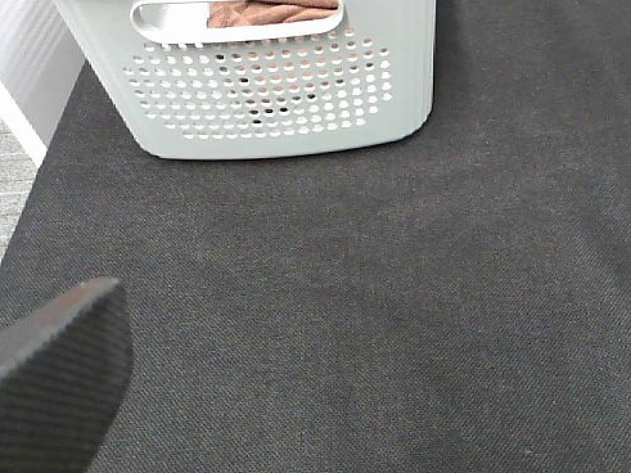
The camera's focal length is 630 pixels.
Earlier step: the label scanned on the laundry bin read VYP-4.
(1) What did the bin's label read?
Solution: The bin's label read VYP-4.
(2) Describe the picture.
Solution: A pale grey perforated basket holding some brown fabric sits on a dark cloth, with a blurry dark ridged gripper finger at the lower left.
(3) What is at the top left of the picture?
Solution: It is a plastic basket with round holes in its side and a handle opening.
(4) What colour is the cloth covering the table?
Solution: Dark grey, almost black
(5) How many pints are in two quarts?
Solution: Four pints
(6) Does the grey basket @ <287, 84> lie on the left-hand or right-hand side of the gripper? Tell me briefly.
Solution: Going by the photo, left.
